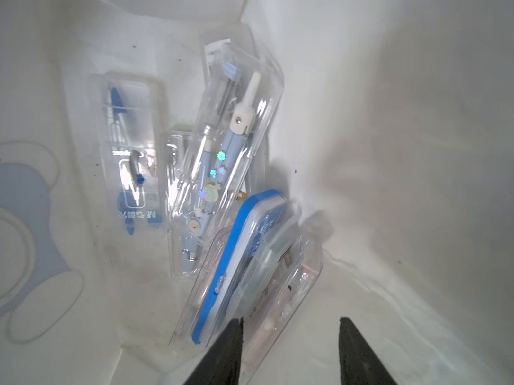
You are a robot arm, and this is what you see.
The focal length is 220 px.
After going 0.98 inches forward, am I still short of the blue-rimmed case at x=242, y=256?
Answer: yes
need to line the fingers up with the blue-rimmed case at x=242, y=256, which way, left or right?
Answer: Left!
